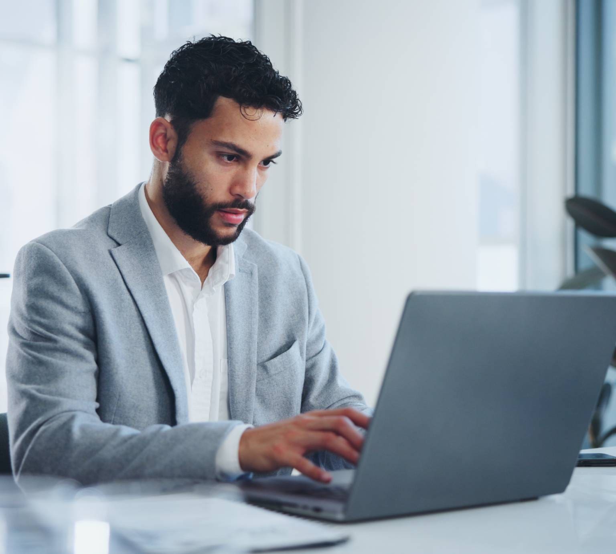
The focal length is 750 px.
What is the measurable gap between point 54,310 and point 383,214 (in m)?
2.03

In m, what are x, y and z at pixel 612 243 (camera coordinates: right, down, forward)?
(1.56, -0.17, 3.85)

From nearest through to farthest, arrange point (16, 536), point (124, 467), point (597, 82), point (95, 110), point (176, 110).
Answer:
point (16, 536), point (124, 467), point (176, 110), point (95, 110), point (597, 82)

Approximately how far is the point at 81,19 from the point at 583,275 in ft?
7.86

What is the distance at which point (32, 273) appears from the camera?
4.31ft

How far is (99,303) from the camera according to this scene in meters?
1.31

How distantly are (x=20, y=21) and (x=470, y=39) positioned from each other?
6.16 ft

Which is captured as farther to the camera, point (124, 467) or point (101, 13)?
point (101, 13)

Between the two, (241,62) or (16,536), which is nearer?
(16,536)

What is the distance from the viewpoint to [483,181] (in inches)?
159

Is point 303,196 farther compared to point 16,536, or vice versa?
point 303,196

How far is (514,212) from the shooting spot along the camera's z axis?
13.4 feet

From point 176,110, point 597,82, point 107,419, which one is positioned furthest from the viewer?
point 597,82

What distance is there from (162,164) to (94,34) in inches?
56.0

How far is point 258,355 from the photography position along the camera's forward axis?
153 cm

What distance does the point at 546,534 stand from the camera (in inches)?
31.6

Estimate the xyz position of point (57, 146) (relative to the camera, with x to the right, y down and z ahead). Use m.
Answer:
(-0.90, -0.47, 2.69)

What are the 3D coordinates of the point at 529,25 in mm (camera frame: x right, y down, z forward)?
(1191, -1353, 4035)

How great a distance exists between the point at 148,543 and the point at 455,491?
37 centimetres

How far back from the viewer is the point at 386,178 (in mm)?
3135

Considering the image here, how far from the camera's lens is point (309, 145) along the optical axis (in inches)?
119

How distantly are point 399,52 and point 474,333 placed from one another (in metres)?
2.59

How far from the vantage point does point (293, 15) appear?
2.97 metres
